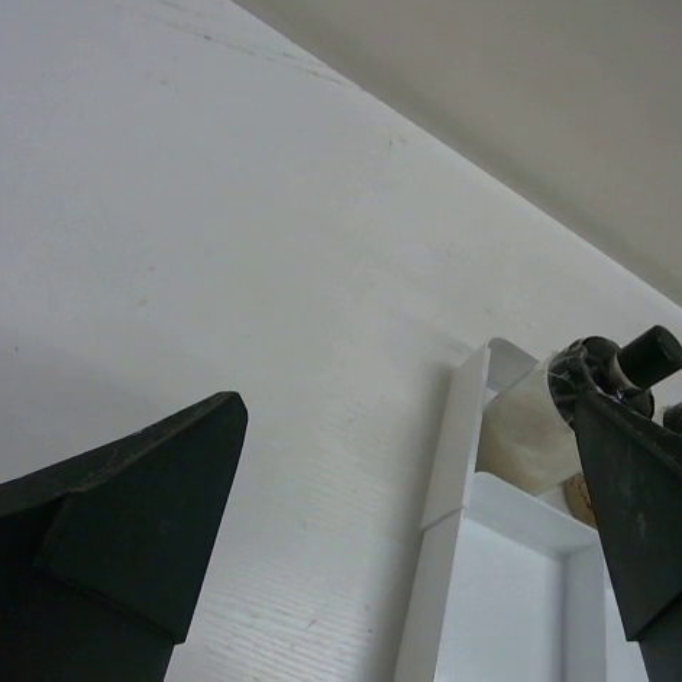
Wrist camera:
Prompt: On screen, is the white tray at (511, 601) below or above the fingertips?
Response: The white tray at (511, 601) appears below the fingertips in the camera image.

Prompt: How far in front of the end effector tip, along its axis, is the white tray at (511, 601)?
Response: The white tray at (511, 601) is 0.006 m ahead.

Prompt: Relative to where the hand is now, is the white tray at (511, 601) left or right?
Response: Confirmed: right.

